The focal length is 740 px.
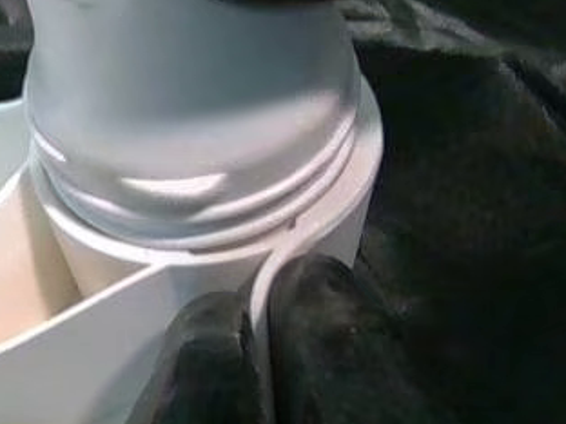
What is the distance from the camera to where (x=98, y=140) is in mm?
88

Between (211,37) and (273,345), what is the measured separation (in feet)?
0.113

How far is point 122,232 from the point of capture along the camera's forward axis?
0.314 feet

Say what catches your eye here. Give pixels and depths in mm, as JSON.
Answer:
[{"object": "corner socket", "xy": [196, 229], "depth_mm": 93}]

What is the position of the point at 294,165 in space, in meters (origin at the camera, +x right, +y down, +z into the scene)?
(0.001, -0.006, 0.093)

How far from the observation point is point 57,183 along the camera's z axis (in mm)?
98

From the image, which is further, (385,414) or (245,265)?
(245,265)

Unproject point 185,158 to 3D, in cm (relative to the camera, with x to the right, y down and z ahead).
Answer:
(-1.2, -0.7, 8.9)

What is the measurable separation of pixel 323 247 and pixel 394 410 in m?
0.036

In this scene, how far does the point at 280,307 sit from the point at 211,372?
1.5 cm

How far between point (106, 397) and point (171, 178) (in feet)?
0.157

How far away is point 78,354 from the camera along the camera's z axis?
108 mm

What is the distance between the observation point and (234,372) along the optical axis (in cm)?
7.1

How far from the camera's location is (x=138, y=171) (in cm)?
9.0

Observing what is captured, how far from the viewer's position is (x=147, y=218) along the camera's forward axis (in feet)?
0.306

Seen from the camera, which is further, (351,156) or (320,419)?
(351,156)

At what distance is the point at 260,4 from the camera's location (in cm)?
7.6
